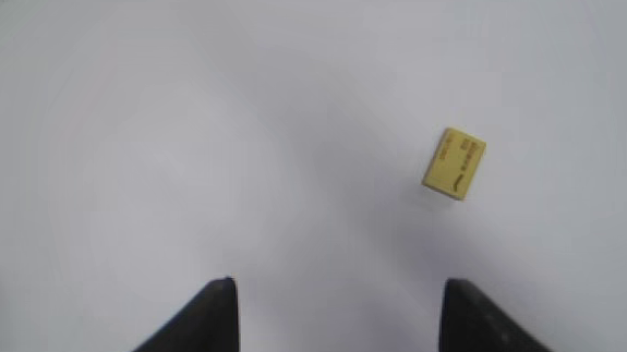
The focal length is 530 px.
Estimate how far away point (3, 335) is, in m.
0.268
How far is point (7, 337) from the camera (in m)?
0.268
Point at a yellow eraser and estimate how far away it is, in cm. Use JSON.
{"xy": [459, 153], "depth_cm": 27.2}
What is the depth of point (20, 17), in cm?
28.8
